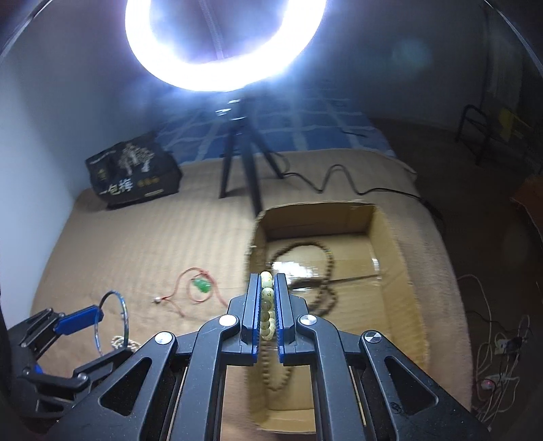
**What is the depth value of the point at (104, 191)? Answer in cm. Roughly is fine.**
40 cm

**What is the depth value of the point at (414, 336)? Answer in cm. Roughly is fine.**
16 cm

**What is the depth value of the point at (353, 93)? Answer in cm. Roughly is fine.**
123 cm

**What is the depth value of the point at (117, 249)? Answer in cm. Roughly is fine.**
35 cm

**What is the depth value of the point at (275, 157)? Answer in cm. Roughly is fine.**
47 cm

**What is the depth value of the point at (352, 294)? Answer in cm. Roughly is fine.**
24 cm

